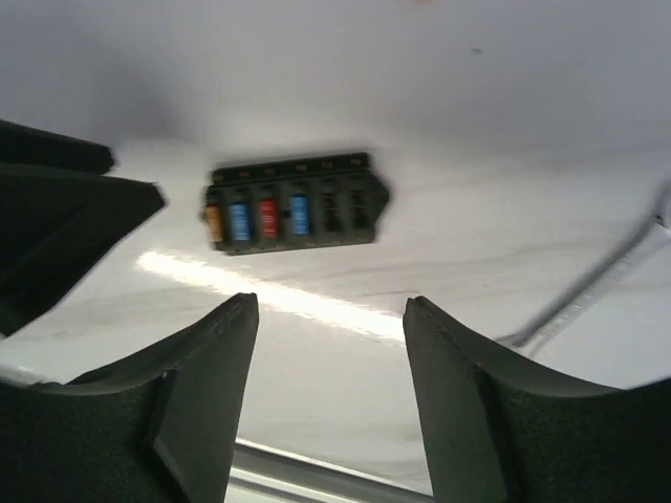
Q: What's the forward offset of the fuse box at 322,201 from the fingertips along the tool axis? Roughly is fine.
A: 0.09 meters
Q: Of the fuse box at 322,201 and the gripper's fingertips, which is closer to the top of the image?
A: the fuse box at 322,201
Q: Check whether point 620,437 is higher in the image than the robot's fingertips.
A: no
